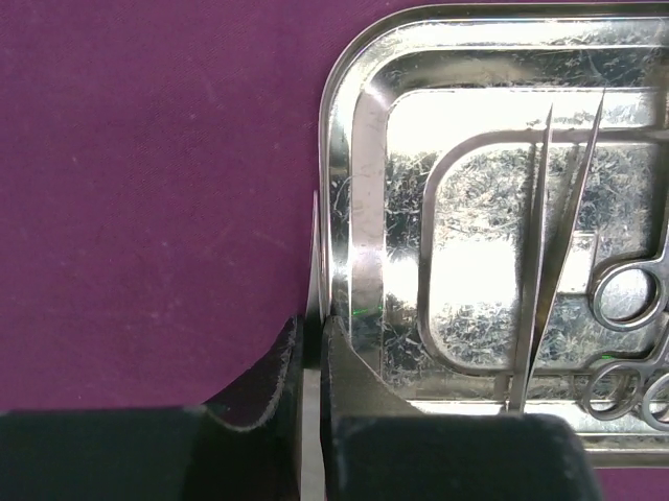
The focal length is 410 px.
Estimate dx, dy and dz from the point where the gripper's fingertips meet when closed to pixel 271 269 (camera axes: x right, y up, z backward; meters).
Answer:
(-0.018, 0.019, -0.002)

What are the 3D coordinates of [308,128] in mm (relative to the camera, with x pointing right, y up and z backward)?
(-11, 42, -137)

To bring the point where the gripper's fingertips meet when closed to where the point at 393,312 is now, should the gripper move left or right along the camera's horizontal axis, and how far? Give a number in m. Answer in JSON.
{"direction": "right", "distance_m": 0.028}

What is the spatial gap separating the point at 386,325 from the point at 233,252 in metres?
0.06

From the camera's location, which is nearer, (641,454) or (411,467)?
(411,467)

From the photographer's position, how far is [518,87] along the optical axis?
13.1 centimetres

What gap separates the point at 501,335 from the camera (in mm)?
154

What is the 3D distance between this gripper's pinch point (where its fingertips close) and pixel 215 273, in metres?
0.04

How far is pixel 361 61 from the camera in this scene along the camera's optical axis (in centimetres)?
13.0

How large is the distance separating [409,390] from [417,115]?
0.10 meters

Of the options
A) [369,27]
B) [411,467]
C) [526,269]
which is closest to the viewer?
[411,467]

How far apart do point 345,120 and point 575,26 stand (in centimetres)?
7.7

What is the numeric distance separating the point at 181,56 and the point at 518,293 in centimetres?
14.2

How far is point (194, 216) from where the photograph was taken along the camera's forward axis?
145 mm

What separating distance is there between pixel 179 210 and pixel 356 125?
0.226 feet

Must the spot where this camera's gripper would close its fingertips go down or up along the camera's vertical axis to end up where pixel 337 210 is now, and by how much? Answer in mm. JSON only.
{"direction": "up", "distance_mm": 40}

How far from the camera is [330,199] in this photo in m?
0.14

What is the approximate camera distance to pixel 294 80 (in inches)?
5.21

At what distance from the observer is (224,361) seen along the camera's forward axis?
160 mm

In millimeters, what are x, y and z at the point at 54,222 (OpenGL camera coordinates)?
(-104, 11, -146)

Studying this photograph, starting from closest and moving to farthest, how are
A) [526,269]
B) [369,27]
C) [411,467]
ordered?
[411,467] → [369,27] → [526,269]

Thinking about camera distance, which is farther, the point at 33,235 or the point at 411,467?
the point at 33,235

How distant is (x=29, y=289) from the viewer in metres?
0.15

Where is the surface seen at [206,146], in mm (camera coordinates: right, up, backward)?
(-46, 37, -138)

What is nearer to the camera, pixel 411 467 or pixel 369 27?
pixel 411 467

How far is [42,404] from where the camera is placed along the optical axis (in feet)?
0.55
